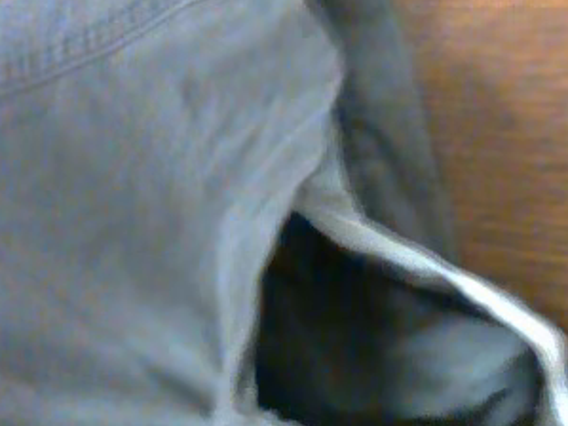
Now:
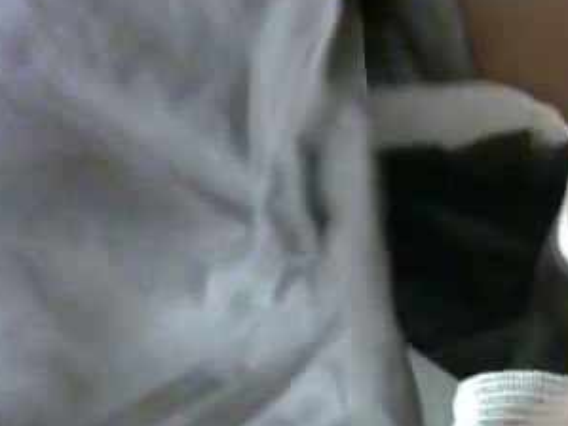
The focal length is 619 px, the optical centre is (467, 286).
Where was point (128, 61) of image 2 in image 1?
[239, 147]
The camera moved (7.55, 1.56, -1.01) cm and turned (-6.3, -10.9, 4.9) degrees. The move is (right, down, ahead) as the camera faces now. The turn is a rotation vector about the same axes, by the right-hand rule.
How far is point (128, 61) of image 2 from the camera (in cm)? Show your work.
In image 1: (239, 147)
Lens distortion: small
With the camera's turn undone = (239, 147) rotated by (6.3, 10.9, -4.9) degrees = (347, 97)
Shift in x = 347 − 128 = 219 px
Pixels from centre = 347 − 467 = -120 px
Depth = (focal length × move right − pixels from centre × move ahead) ÷ shift = (619 × 7.55 − (-120) × (-1.01)) ÷ 219 = (4673.45 − 121.2) ÷ 219 = 4552.25 ÷ 219 = 20.8 cm
